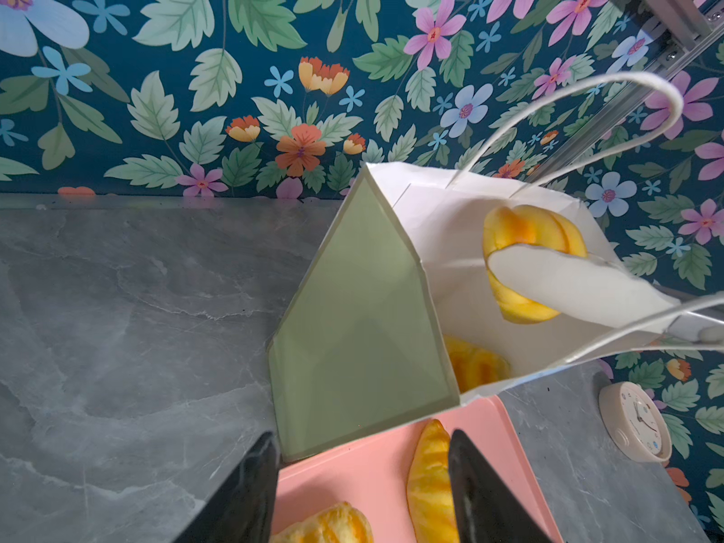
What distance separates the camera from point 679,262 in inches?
21.97

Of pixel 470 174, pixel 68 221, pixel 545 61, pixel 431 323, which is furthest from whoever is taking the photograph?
pixel 545 61

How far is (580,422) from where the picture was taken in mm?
518

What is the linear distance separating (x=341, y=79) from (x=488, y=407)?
46.1 centimetres

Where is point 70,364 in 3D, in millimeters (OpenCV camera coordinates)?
(-260, 77, 273)

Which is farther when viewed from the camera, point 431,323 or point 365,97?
point 365,97

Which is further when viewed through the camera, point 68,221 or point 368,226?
point 68,221

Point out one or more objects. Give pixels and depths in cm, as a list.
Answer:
- croissant [531,234]: 17.6 cm

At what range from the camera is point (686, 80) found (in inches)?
20.80

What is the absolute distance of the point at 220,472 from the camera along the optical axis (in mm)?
281

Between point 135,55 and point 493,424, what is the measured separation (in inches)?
22.63

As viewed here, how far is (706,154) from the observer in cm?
51.7

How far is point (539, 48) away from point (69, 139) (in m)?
0.591

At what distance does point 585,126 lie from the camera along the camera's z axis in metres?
0.636

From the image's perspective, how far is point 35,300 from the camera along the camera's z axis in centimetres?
28.4

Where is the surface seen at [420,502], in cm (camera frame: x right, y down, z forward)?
(6.1, 22.7, 31.5)

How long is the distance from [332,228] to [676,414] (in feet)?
2.648

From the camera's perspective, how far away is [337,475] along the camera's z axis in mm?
317
